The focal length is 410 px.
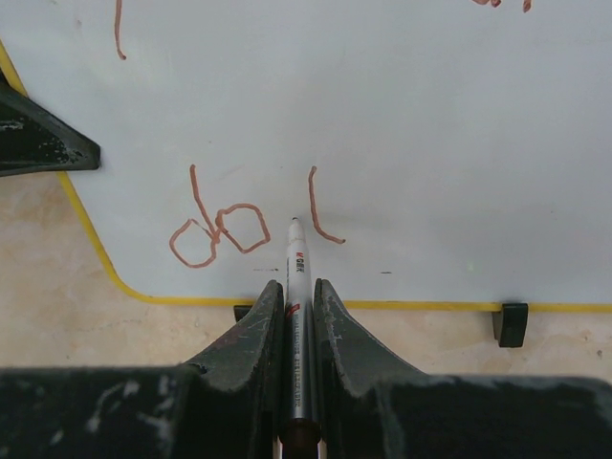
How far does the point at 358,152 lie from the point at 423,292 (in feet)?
0.314

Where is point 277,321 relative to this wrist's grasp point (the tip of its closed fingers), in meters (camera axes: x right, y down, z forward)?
(-0.007, 0.003, -0.037)

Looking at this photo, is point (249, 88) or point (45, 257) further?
point (45, 257)

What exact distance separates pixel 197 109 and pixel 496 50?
0.130m

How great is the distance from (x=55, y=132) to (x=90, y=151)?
0.017 meters

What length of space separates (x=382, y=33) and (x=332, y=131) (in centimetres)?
4.6

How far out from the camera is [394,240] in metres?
0.222

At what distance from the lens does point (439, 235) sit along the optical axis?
0.216 m

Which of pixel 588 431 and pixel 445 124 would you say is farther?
pixel 445 124

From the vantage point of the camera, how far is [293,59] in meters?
0.175

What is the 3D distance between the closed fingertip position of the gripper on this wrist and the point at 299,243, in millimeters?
39

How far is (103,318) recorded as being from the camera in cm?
29.9

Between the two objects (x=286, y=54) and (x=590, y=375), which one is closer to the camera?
(x=286, y=54)

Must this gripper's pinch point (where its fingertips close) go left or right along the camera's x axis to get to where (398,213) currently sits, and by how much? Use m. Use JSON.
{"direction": "right", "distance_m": 0.048}

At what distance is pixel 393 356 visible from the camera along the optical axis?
3.40 inches

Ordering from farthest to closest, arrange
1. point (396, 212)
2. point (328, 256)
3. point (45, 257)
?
point (45, 257)
point (328, 256)
point (396, 212)

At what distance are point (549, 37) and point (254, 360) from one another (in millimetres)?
161

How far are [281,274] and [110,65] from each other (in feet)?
0.451

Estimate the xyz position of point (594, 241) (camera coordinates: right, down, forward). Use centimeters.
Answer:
(14.5, 0.6, 20.3)

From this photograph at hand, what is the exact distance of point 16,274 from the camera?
0.324 metres

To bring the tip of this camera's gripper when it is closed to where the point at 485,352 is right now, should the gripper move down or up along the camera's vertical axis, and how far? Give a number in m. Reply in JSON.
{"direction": "down", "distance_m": 0.054}

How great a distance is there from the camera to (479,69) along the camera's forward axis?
0.166 meters

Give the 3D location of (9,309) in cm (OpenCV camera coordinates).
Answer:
(-22.5, 6.1, 31.4)

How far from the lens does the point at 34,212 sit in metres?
0.342

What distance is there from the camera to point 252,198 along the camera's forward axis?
0.217 m

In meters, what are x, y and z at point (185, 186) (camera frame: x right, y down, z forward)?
(-0.063, -0.022, 0.218)

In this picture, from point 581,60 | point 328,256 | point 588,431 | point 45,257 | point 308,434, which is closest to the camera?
point 588,431
